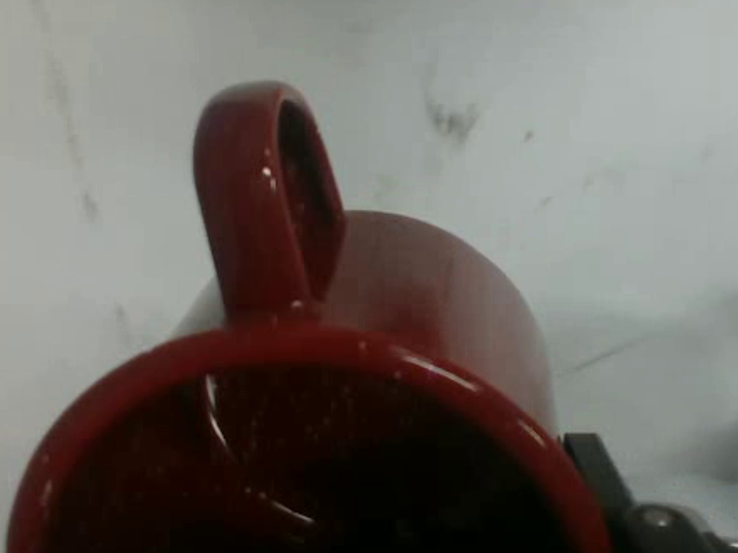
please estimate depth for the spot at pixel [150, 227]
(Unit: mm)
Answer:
Close to 406 millimetres.
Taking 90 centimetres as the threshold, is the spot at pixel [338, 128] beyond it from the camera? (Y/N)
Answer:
N
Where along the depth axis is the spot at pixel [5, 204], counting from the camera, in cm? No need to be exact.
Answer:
I'd estimate 41 centimetres.
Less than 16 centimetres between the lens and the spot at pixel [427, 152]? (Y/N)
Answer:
N
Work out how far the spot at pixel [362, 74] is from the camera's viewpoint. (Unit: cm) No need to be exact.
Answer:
It's about 39 centimetres away.
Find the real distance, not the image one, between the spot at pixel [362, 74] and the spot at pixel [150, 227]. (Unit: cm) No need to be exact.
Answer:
Around 10 centimetres, point to point.
